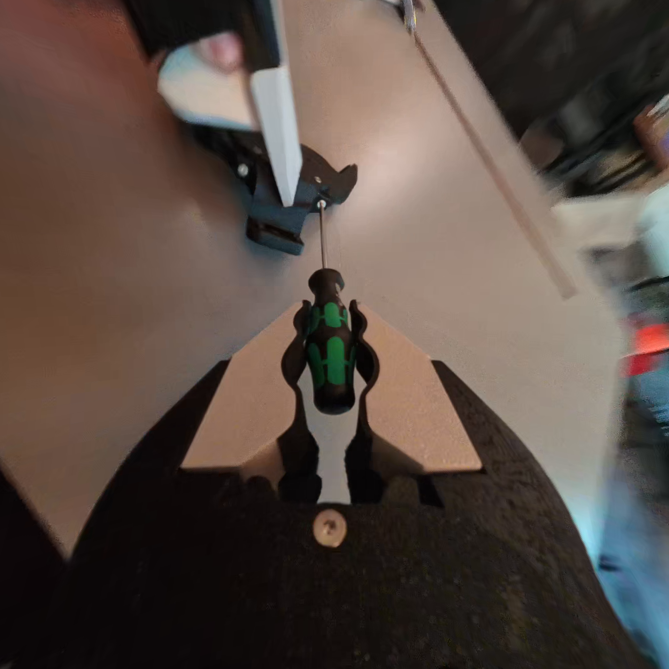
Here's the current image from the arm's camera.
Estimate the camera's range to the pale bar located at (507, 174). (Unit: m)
0.467 metres
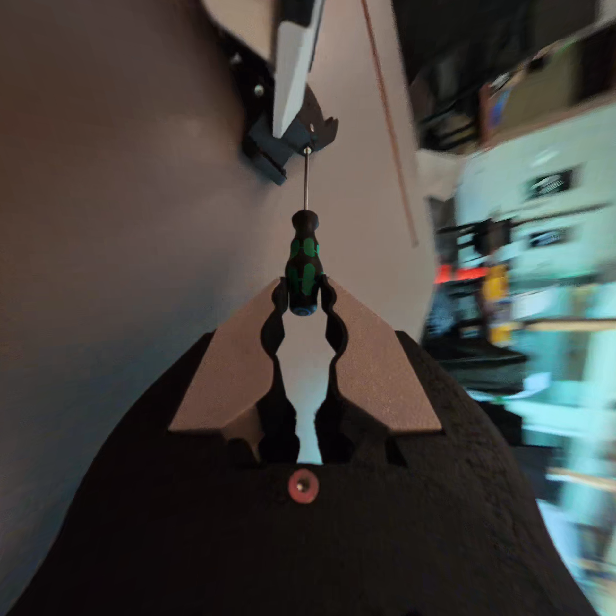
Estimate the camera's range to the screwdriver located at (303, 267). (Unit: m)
0.136 metres
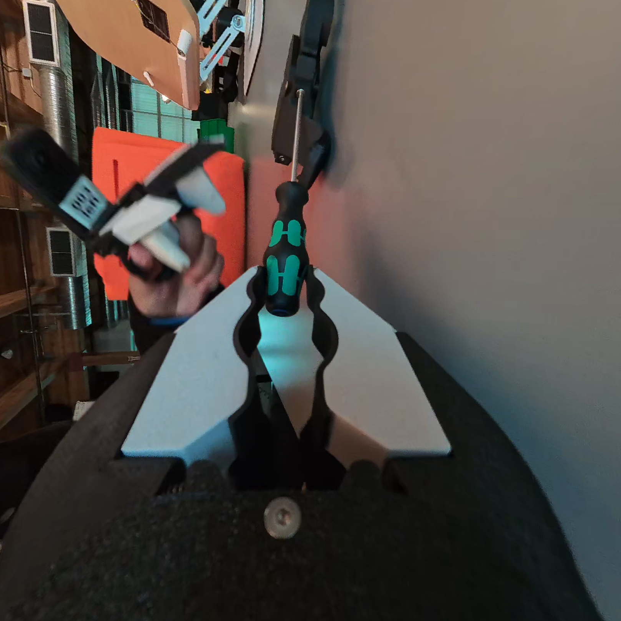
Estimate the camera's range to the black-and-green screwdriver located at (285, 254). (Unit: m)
0.135 metres
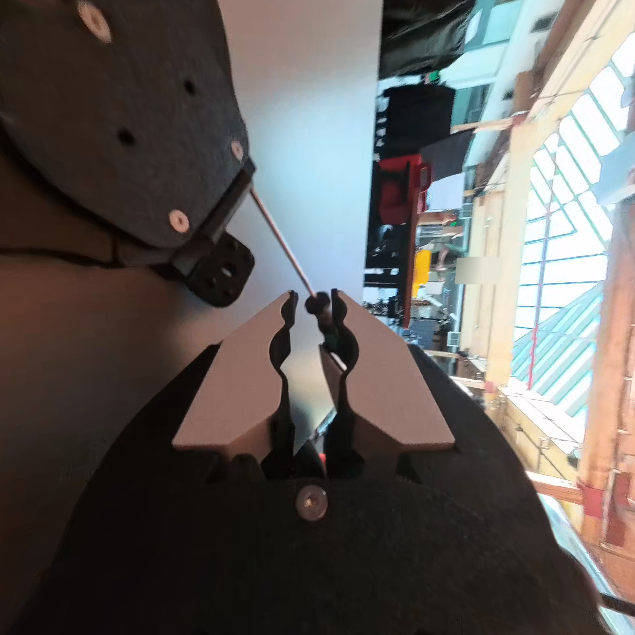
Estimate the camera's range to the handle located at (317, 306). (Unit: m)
0.162 metres
